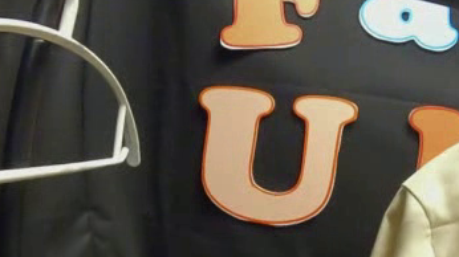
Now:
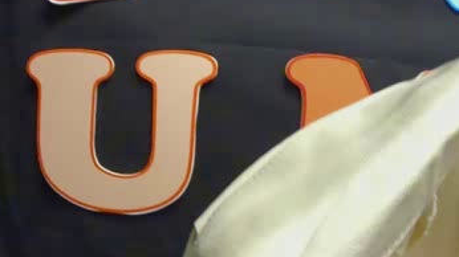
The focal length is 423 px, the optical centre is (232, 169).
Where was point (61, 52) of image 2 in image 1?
[230, 89]
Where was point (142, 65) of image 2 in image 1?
[298, 106]
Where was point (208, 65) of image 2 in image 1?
[351, 110]
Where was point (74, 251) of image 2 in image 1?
[219, 254]
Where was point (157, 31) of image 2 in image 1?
[309, 78]
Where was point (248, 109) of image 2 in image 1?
[378, 147]
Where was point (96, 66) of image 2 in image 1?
[259, 103]
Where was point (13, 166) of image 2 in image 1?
[170, 179]
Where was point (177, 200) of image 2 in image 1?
[315, 216]
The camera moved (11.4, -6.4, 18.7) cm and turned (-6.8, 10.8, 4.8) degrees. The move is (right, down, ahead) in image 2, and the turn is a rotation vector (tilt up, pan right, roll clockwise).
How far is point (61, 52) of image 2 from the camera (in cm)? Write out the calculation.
In image 1: (230, 89)
Lens distortion: too large to triangulate
Depth ≈ 71.7 cm
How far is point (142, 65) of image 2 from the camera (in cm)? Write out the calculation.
In image 1: (298, 106)
Lens distortion: too large to triangulate
Depth ≈ 72.2 cm
